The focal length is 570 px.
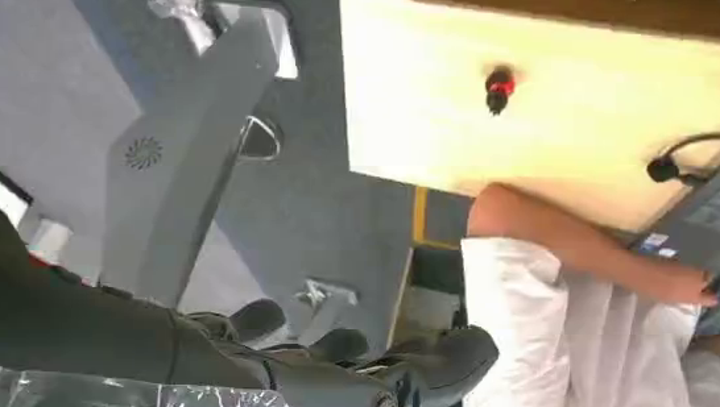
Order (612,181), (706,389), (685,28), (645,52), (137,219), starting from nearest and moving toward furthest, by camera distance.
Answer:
1. (685,28)
2. (645,52)
3. (612,181)
4. (706,389)
5. (137,219)

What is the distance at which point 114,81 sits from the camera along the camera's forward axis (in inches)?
80.82

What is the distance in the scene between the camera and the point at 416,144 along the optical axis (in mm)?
593

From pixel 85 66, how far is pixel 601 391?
1972mm

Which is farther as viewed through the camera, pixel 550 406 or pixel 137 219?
pixel 137 219

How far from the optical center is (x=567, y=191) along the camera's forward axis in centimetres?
60.1

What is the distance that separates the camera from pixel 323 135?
2.045 metres

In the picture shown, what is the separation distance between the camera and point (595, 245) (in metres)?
0.635

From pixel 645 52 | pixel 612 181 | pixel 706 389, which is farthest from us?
pixel 706 389

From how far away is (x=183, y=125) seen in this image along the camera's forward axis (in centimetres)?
142.9

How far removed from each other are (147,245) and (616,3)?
3.966 ft

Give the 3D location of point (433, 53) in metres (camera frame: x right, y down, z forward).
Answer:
(0.060, -0.123, 0.466)

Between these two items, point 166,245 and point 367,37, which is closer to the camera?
point 367,37

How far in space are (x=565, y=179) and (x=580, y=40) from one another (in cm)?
19.8

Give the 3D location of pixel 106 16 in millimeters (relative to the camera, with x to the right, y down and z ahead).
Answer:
(-773, -570, 1728)

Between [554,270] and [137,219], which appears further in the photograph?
[137,219]

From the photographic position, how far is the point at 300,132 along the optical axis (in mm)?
2056

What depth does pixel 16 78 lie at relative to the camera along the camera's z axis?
86.95 inches

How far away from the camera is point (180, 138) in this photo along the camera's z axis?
1.407m

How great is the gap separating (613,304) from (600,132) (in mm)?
288

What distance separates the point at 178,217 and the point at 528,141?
1071 millimetres

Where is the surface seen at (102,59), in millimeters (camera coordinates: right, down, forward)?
(-884, -493, 1946)

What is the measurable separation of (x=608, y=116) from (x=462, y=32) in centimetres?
14.9
